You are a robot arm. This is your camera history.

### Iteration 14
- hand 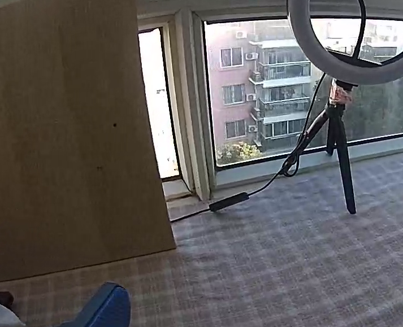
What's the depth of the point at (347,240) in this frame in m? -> 0.497 metres
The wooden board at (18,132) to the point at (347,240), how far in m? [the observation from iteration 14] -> 0.520 metres

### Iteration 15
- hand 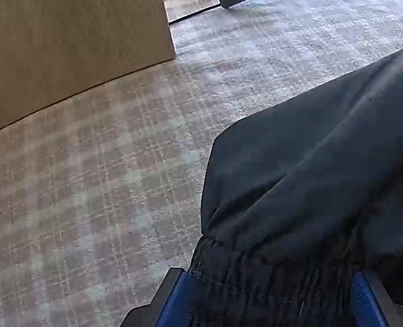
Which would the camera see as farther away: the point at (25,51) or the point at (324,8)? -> the point at (324,8)
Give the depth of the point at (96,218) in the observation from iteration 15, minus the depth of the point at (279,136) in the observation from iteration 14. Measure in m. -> -0.433 metres
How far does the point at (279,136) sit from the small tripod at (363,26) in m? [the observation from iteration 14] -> 0.297 metres
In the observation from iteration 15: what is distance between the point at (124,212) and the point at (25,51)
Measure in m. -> 0.187 metres
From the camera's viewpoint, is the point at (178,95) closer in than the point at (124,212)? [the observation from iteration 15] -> nope
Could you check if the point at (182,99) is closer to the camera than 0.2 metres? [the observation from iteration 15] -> nope
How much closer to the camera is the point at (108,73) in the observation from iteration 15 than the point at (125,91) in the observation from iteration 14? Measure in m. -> 0.124 metres
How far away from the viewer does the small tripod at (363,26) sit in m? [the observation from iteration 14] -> 0.444 metres
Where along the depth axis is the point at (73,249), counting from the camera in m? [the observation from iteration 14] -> 0.508 metres
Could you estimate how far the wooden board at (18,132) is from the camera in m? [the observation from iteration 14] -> 0.449 metres
